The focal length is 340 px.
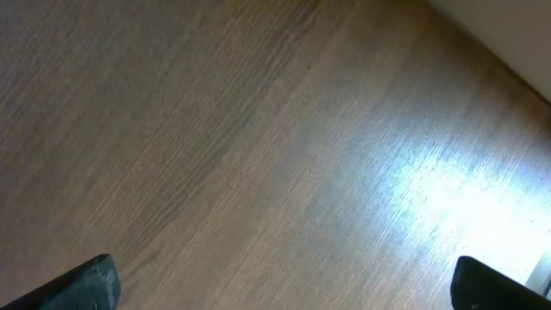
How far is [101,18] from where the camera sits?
0.317 meters

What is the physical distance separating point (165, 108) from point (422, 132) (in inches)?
10.62

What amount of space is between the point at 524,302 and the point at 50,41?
0.380 m

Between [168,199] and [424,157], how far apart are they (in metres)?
0.273

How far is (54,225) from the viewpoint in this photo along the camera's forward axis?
0.323 metres

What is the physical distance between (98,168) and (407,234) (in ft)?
1.065

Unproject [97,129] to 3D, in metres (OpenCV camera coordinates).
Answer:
(-0.167, -0.024, 0.322)

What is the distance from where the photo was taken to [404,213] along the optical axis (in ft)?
1.206

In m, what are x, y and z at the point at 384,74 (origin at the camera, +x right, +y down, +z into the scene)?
(0.117, -0.086, 0.355)

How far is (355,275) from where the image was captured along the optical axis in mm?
364

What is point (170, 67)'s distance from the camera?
327mm

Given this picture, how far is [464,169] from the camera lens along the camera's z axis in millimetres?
374

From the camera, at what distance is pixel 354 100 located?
1.158 ft

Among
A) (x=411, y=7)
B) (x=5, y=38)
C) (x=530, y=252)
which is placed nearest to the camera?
(x=5, y=38)

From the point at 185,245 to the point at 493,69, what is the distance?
38.6 cm

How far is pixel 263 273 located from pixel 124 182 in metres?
0.165

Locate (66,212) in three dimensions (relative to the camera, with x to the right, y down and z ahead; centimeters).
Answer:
(-19.6, 5.4, 32.3)

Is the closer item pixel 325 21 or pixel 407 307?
pixel 325 21

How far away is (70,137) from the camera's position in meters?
0.320

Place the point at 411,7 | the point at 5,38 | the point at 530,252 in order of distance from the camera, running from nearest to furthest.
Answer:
the point at 5,38 → the point at 411,7 → the point at 530,252

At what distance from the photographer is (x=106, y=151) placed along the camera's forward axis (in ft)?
1.065

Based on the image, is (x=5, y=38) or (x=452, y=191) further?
(x=452, y=191)

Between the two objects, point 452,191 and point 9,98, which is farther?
point 452,191
